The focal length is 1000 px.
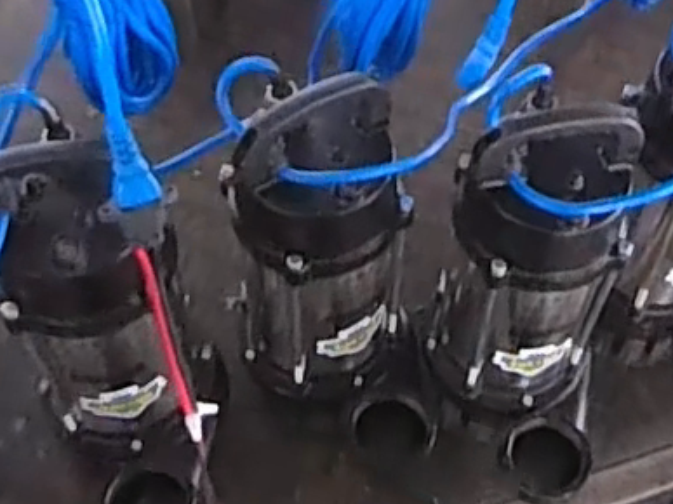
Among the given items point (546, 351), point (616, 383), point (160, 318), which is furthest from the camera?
point (616, 383)

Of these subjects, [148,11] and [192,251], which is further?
[192,251]

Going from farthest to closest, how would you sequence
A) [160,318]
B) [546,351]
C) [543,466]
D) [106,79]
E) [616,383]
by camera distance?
[616,383], [543,466], [546,351], [160,318], [106,79]

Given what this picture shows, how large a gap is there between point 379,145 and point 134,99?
0.591ft

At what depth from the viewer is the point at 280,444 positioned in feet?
3.04

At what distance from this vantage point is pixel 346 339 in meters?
0.81

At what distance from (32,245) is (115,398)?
171 millimetres

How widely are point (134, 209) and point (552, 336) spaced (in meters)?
0.39

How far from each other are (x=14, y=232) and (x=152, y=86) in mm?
157

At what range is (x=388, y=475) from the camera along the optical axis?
3.027ft

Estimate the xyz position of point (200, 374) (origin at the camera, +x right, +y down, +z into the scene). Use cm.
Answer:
(-11.5, 10.5, 86.2)

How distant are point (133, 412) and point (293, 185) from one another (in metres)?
0.25

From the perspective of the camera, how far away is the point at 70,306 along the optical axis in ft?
2.25

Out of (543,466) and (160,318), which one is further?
(543,466)

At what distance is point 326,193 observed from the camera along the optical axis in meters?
0.67

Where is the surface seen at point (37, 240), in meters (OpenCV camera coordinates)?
(-0.194, -0.007, 0.662)

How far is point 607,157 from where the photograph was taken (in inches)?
27.29

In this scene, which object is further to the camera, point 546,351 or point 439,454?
point 439,454

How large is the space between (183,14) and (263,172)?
0.57 meters

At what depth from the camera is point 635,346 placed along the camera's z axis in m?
0.97

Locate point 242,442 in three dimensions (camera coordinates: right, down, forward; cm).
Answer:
(-8.6, 17.5, 92.5)

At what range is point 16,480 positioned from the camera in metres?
0.92

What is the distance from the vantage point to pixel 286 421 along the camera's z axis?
3.055 feet
